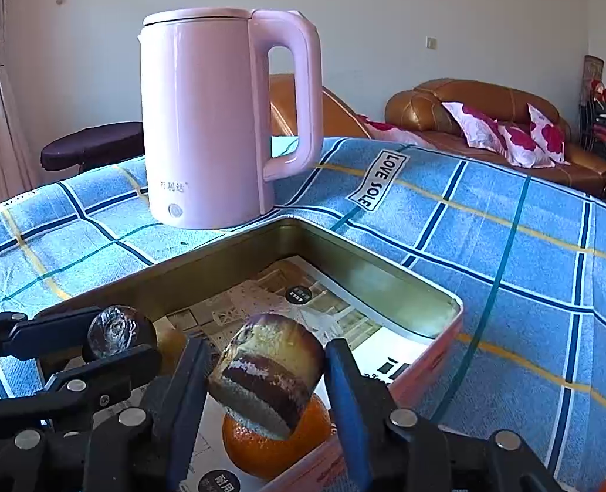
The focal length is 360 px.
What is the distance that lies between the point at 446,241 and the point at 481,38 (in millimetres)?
3012

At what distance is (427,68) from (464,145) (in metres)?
0.85

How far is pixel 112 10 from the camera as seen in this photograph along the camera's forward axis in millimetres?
1548

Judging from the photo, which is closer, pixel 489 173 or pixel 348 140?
pixel 489 173

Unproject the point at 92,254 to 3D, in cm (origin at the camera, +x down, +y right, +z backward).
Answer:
(0.7, -19.4, -29.4)

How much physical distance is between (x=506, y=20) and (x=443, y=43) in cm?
84.9

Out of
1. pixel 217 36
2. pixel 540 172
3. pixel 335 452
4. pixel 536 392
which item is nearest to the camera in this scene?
pixel 335 452

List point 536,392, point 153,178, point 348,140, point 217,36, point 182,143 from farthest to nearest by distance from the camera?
point 348,140, point 153,178, point 182,143, point 217,36, point 536,392

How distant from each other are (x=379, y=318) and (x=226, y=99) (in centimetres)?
22.6

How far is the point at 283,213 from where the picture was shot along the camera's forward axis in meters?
0.37

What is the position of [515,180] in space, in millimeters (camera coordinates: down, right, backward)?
(-72, 236, -343)

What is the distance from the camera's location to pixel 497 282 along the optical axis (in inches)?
10.64

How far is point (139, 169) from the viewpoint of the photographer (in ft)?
1.39

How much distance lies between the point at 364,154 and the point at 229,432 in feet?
1.16

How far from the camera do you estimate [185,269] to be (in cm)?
22.1

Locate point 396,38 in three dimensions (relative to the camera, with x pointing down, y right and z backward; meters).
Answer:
(-1.463, 0.697, -2.203)

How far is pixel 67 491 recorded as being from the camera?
0.180 feet

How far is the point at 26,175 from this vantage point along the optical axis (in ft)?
5.07

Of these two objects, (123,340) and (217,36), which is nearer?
(123,340)

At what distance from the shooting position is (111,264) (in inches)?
10.89

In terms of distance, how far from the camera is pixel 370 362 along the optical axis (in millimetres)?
203

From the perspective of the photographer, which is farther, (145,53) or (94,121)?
(94,121)

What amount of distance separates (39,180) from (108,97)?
65.2cm
